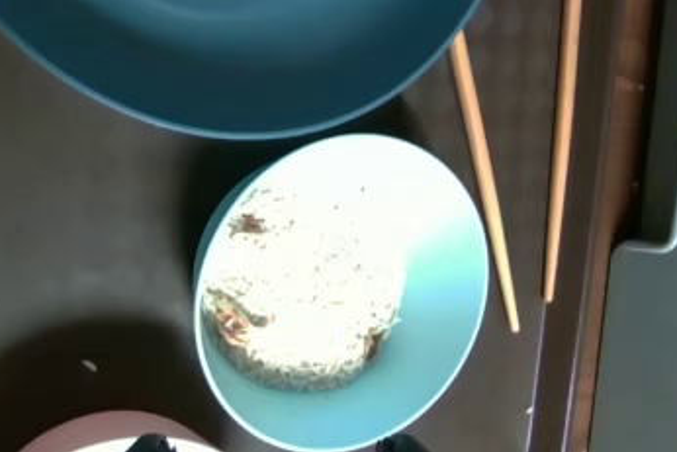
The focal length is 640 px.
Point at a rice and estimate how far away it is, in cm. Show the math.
Pixel: (308, 272)
Opposite edges: (303, 194), (303, 390)
Span in the image = 390 - 194 = 196 px
True span ~ 8.2 cm
Distance = focal length * true span / span in the image = 640 * 8.2 / 196 = 26.8 cm
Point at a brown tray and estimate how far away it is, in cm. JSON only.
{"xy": [63, 194], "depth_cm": 23.2}
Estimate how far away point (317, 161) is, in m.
0.246
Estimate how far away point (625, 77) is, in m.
0.320
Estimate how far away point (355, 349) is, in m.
0.274
